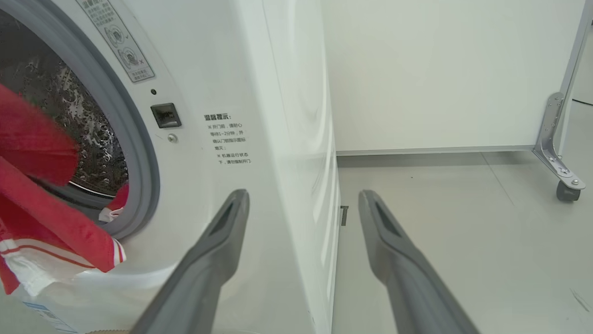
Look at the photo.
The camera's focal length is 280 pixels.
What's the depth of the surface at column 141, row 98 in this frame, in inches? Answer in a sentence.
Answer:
It's 10.0 inches away.
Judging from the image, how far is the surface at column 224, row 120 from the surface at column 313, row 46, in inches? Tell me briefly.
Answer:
Estimated: 12.4 inches.
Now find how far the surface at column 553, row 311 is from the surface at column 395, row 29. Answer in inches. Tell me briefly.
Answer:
Around 28.6 inches.
